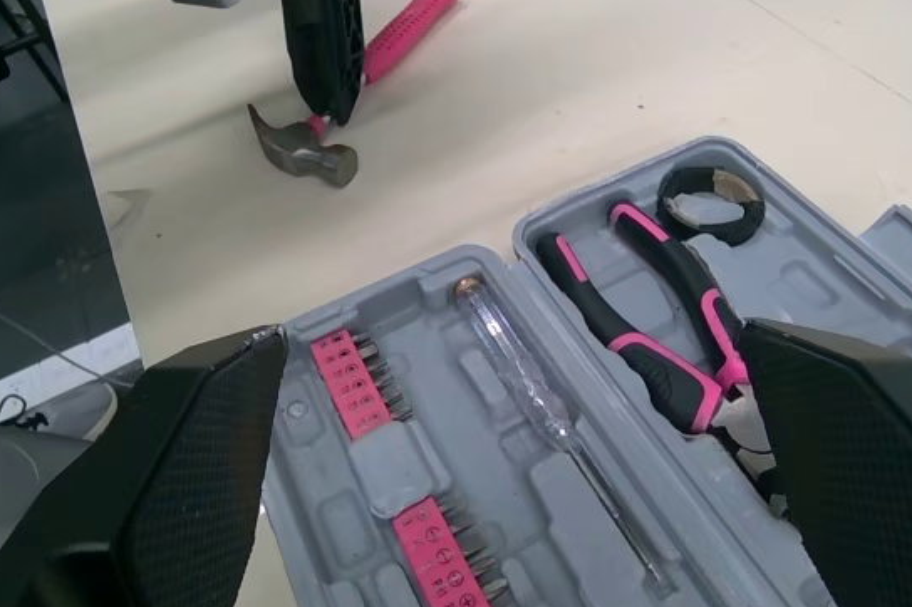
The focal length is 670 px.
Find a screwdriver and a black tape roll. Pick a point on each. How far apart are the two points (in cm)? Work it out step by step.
Screwdriver: at (513, 361), depth ≈ 25.4 cm
Black tape roll: at (718, 181), depth ≈ 30.1 cm
Difference across the image ≈ 12.4 cm
Depth difference = 30.1 - 25.4 = 4.7 cm
Distance = √(difference across the image² + depth difference²) = √(12.4² + 4.7²) = 13.3 cm
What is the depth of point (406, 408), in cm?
24.7
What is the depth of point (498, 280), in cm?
27.2
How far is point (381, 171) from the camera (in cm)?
34.1
